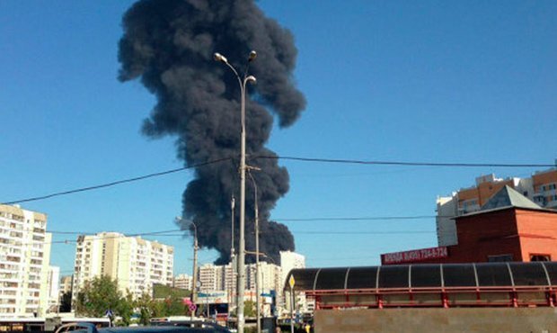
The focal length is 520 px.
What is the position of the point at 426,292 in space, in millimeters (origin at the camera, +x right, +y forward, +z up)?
(6387, 22656, -5456)

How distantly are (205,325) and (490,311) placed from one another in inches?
740

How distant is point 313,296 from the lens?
2458cm

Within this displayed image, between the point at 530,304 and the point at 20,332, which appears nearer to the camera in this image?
the point at 530,304

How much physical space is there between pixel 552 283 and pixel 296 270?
1104cm

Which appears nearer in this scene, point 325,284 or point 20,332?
point 325,284

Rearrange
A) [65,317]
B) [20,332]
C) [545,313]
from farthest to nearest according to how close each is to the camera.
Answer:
[65,317] > [20,332] > [545,313]

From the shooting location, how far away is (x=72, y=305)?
77438 millimetres

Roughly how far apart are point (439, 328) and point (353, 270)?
459 cm

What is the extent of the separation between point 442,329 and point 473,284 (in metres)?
2.28

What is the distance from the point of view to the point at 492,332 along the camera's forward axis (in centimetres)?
2112

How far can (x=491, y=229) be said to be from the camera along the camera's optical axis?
103ft

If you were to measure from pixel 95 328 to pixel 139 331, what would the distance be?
1.52 ft

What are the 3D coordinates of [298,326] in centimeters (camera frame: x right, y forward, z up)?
(182, 4709, -1433)

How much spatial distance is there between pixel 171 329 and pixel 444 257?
32478 mm

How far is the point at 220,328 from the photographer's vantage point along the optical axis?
5090mm

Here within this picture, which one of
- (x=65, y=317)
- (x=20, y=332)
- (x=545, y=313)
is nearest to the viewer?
(x=545, y=313)

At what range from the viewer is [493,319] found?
21266 mm

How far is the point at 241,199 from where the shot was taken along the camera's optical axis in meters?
18.7

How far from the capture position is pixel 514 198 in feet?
105

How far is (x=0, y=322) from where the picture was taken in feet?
126

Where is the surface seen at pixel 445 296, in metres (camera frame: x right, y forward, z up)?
(7.07, 22.25, -5.51)

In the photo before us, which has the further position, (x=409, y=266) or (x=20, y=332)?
(x=20, y=332)
